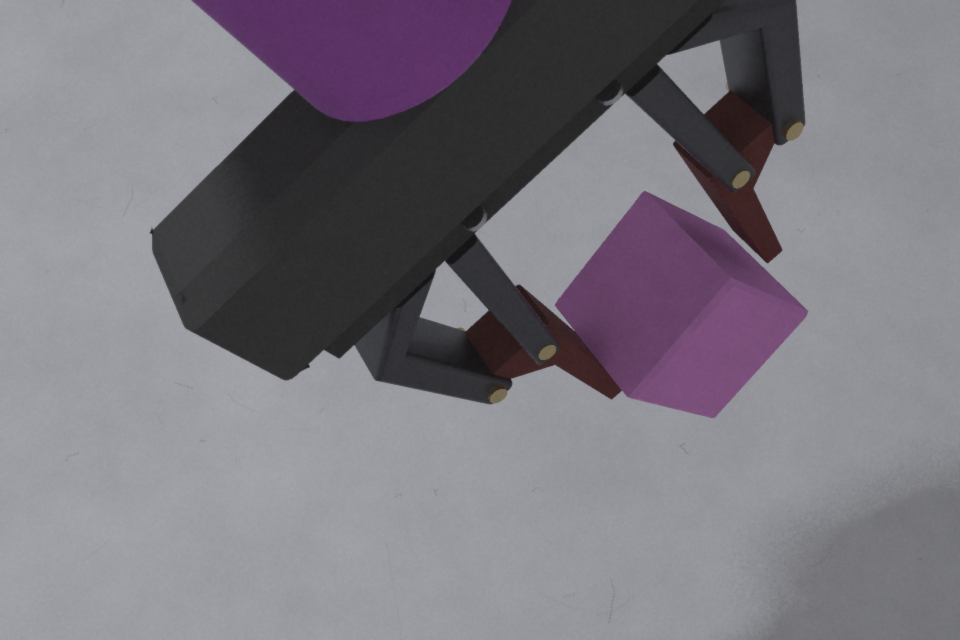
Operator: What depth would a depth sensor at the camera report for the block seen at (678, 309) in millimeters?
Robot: That's 241 millimetres.
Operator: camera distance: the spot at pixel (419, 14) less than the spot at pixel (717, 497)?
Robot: yes
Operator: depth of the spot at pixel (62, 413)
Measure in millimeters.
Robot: It's roughly 446 millimetres from the lens.
